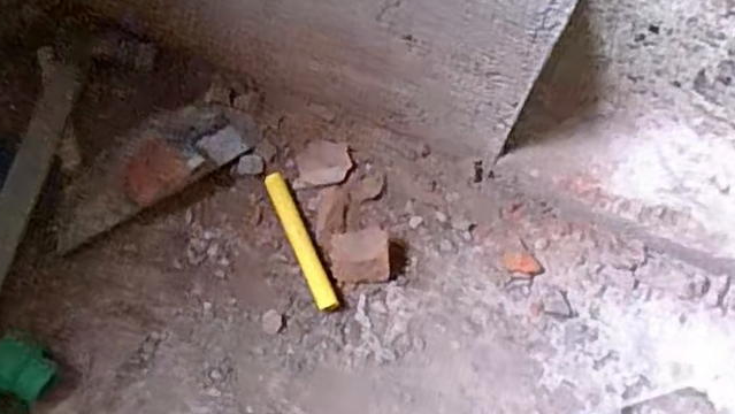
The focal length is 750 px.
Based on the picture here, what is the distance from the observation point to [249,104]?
2.124 feet

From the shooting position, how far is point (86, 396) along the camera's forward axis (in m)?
0.56

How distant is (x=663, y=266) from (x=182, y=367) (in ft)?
1.29

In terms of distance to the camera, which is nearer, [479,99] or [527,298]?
[479,99]

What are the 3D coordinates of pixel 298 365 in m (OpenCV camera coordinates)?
(-0.054, 0.124, 0.582)

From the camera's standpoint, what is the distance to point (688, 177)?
0.61 m

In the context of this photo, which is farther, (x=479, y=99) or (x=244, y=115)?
(x=244, y=115)

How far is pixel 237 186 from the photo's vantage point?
0.63 meters

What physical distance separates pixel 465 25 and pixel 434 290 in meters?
0.22

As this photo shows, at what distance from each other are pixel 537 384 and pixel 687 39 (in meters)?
0.31

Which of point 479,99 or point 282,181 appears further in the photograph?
point 282,181

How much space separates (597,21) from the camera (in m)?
0.65

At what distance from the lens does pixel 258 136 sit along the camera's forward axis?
646 millimetres

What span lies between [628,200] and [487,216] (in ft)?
0.36

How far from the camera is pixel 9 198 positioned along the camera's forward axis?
1.890 ft

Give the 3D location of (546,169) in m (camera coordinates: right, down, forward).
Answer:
(0.140, -0.029, 0.607)

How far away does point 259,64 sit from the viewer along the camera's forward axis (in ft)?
2.11

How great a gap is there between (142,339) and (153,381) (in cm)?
3.4

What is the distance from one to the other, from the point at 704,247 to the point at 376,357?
0.872 feet

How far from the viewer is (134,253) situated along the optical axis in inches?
23.65

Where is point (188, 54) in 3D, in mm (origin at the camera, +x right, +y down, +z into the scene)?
(-151, -128, 627)
